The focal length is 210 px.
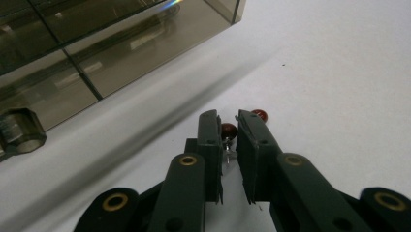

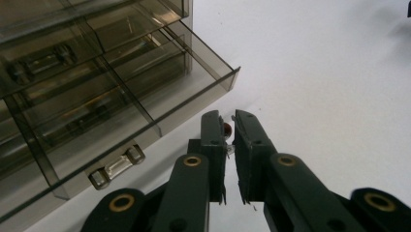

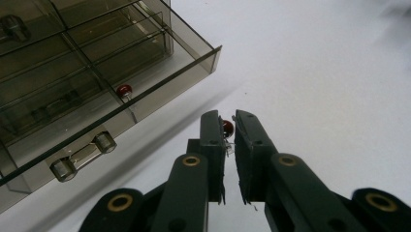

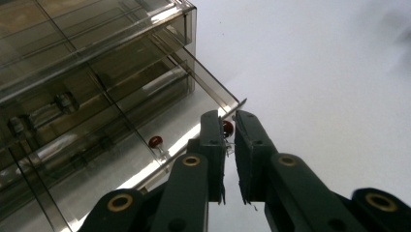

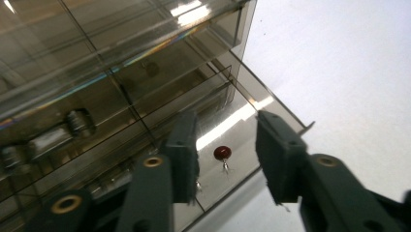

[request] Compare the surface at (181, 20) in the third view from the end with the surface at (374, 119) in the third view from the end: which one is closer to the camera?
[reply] surface at (181, 20) in the third view from the end
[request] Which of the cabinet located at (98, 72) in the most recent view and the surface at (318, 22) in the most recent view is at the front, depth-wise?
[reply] cabinet located at (98, 72) in the most recent view
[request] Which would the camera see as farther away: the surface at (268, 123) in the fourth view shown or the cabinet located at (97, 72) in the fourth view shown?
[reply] surface at (268, 123) in the fourth view shown
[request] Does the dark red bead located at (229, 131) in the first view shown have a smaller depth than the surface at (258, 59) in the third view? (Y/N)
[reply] Y
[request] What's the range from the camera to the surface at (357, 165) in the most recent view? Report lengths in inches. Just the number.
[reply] 6.9
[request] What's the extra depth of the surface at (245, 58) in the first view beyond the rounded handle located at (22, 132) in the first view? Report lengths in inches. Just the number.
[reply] 3.3
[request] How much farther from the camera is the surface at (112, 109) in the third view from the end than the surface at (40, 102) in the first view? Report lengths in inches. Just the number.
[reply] 4.9
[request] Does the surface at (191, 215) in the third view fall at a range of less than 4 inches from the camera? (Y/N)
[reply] Y
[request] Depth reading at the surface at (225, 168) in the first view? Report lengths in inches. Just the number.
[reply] 3.9
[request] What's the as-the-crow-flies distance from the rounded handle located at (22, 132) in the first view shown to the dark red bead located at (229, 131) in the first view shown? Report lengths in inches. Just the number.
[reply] 2.8
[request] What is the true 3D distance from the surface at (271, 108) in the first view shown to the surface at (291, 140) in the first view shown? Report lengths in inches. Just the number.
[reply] 0.9
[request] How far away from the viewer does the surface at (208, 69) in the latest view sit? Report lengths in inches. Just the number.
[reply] 5.4
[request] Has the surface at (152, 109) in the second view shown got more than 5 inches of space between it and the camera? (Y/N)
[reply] Y
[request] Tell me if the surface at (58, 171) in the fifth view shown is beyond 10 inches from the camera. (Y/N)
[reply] N
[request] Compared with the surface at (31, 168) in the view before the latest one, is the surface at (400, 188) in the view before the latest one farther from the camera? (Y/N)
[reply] Y
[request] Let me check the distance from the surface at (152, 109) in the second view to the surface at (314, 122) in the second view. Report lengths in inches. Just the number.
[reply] 6.7
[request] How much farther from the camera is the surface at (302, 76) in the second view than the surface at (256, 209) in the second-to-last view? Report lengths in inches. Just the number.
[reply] 2.8
